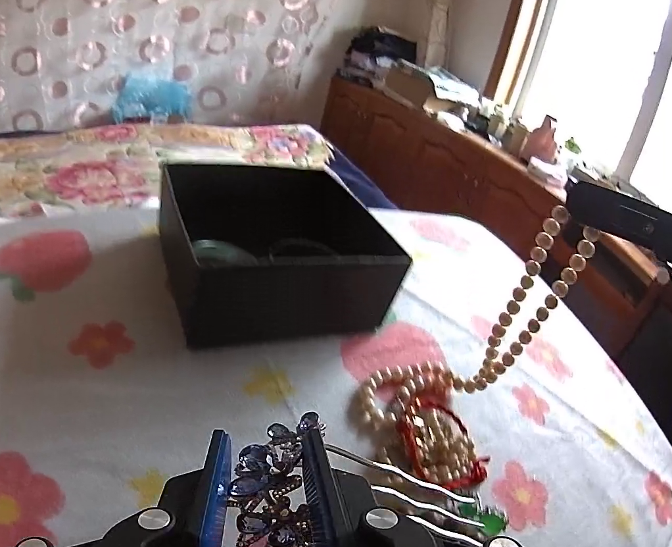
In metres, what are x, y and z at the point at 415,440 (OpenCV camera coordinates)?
(0.041, 0.079, 0.184)

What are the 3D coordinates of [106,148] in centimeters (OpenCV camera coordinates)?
(-67.2, -41.1, 105.2)

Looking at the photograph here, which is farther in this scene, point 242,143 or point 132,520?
point 242,143

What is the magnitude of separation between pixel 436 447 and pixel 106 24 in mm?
2062

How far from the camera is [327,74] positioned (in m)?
2.14

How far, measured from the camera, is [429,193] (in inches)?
67.39

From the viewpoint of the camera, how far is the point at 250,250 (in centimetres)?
29.7

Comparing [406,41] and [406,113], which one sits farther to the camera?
[406,41]

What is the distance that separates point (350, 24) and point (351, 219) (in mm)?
2204

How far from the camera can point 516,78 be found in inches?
69.74

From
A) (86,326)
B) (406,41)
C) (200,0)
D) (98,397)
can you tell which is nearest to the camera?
(98,397)

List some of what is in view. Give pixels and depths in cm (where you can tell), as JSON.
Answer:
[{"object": "black box", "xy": [288, 302], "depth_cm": 21.1}, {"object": "pearl necklace", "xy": [528, 315]}, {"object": "blue jeweled hair comb", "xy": [272, 496], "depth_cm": 10.3}, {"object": "bed", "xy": [58, 394], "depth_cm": 15.2}]

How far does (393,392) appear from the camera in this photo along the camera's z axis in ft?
0.73

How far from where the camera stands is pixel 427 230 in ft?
1.42

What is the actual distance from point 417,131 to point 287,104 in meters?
0.79

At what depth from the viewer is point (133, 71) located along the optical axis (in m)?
1.63

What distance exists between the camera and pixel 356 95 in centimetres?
203.7

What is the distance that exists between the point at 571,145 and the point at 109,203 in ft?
5.45
